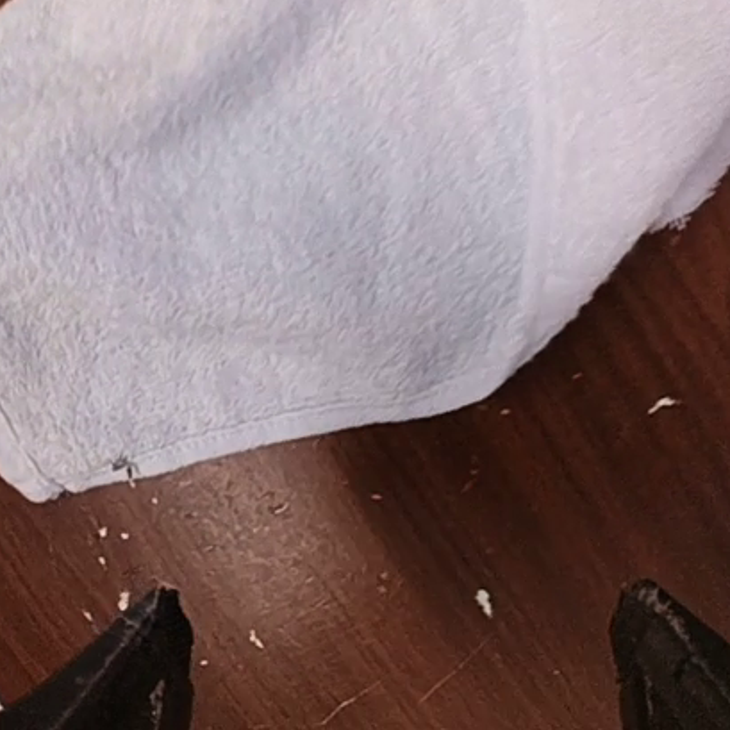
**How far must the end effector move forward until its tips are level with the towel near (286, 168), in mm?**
The towel near (286, 168) is 61 mm ahead.

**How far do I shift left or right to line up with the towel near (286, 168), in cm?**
Just about 2.4 cm to the left.

